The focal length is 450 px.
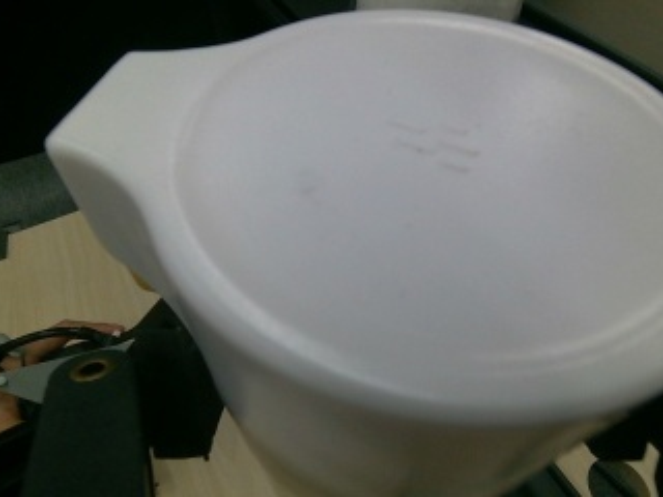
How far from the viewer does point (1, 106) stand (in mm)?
1276

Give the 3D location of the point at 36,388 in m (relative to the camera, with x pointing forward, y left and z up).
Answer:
(0.296, 0.193, -0.092)

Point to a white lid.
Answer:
[460, 197]

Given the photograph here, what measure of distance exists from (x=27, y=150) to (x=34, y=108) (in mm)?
149

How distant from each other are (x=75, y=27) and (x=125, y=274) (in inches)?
41.26

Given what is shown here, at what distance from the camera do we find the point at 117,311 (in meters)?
0.486

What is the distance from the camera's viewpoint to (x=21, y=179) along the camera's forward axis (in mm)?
1446

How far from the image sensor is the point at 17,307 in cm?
48.4

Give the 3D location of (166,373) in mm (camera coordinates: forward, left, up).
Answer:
(86, 31, -24)

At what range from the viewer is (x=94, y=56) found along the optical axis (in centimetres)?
129.3

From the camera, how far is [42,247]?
0.537m

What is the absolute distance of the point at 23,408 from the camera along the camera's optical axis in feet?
1.111

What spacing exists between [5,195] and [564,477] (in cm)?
162.6

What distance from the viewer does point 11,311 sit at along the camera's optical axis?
48.1 centimetres
